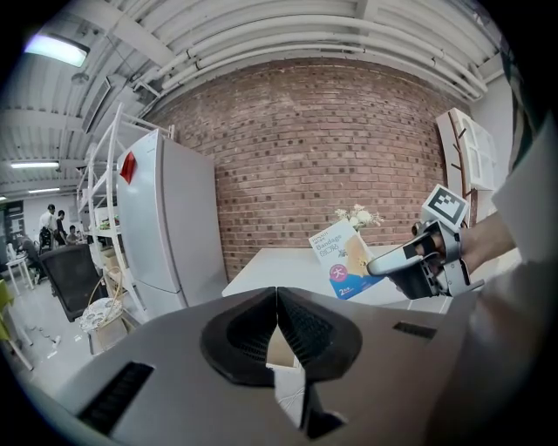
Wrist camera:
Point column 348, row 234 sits 9 inches from the camera.
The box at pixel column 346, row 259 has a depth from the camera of 8 inches.
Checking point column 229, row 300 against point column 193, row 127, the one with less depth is point column 229, row 300.
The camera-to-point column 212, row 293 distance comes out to 34 inches.
